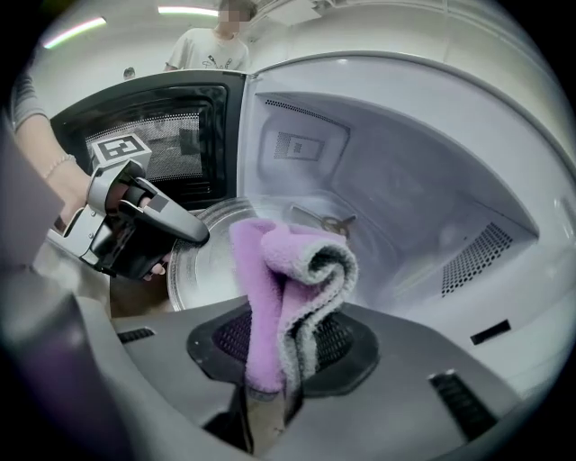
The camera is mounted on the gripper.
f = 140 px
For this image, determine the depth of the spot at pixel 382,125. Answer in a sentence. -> The camera is 18.9 centimeters from the spot at pixel 382,125.
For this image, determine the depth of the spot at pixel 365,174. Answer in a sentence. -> The camera is 30.5 centimeters from the spot at pixel 365,174.
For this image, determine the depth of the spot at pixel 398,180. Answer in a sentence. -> The camera is 23.9 centimeters from the spot at pixel 398,180.
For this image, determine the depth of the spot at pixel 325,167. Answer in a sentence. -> The camera is 34.9 centimeters from the spot at pixel 325,167.
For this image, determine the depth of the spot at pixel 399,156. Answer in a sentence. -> The camera is 21.3 centimeters from the spot at pixel 399,156.
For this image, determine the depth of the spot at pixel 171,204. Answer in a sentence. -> The camera is 11.8 centimeters from the spot at pixel 171,204.
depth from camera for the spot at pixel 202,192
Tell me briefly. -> Roughly 22.8 centimeters from the viewpoint.
